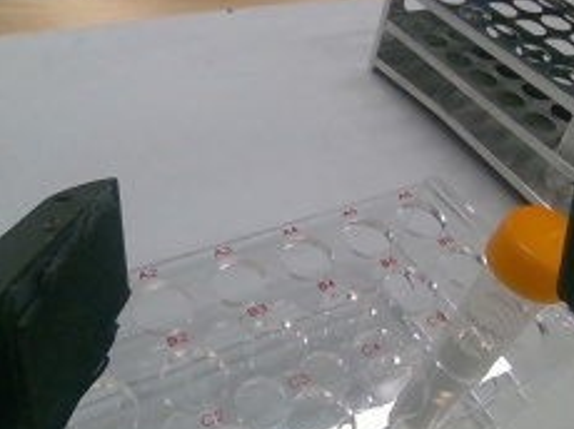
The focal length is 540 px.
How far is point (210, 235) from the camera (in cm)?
26.8
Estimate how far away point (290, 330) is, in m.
0.155
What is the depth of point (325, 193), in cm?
30.2
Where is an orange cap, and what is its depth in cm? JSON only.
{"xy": [522, 248], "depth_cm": 11.6}
